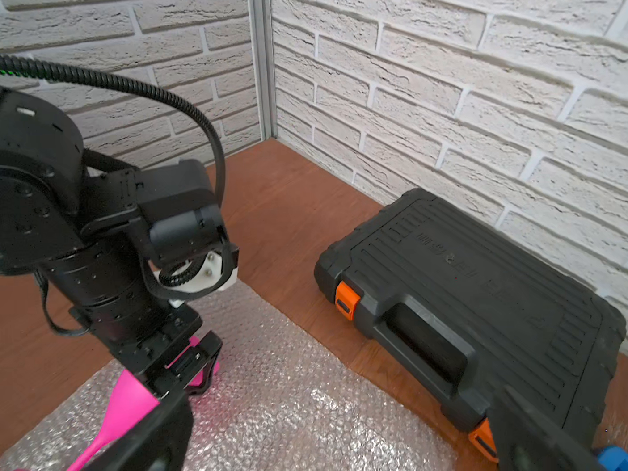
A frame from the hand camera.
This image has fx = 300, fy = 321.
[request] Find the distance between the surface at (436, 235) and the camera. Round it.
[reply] ~47 centimeters
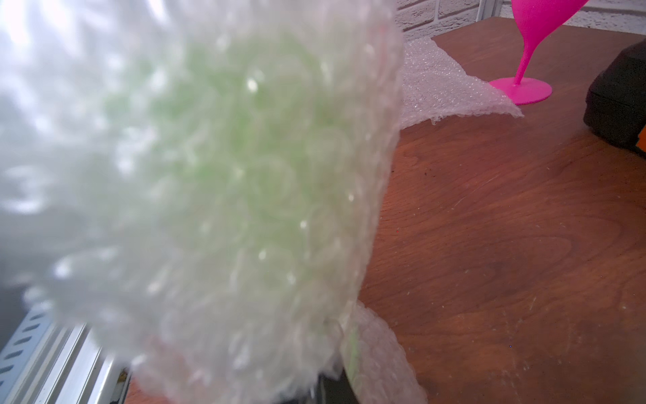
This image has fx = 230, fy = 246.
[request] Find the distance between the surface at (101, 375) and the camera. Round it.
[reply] ~18 centimeters
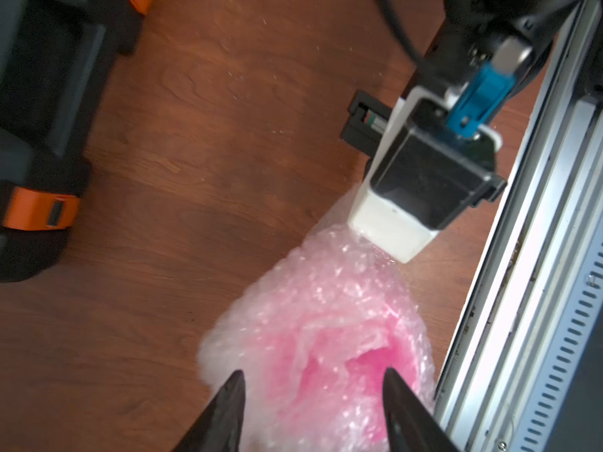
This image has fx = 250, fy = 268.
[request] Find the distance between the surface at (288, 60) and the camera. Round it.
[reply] ~28 centimeters
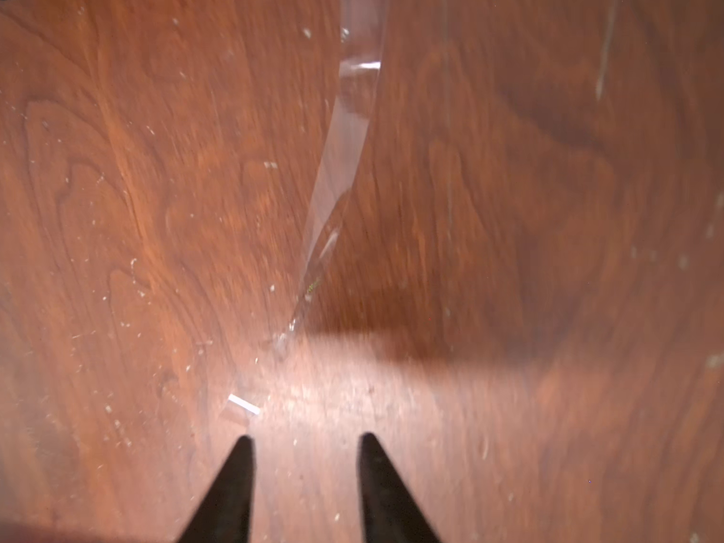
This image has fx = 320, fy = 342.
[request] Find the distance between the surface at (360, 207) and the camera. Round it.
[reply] ~11 centimeters
